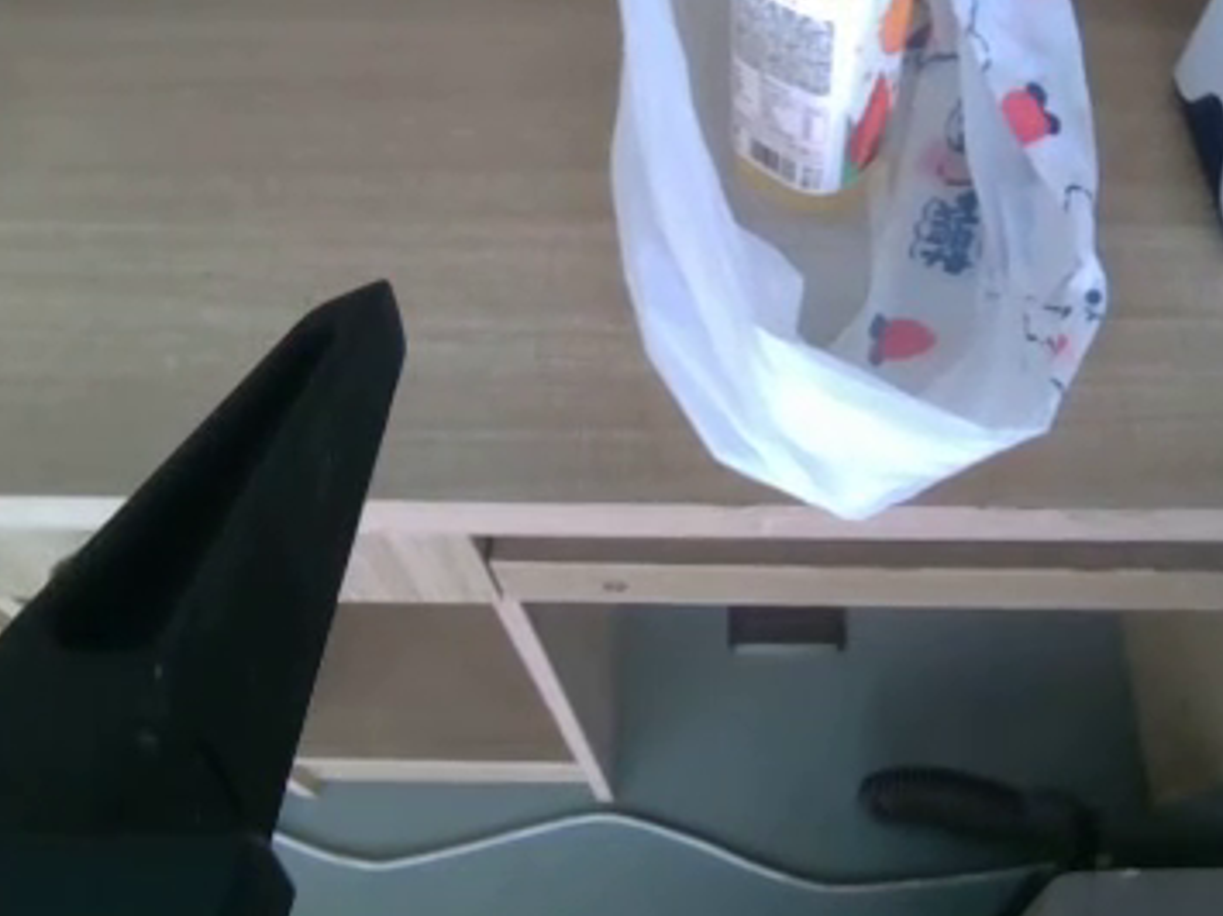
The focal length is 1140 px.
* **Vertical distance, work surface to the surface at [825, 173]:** 1.1 inches.
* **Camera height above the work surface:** 15.2 inches.
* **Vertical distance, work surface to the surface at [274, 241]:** 0.0 inches.
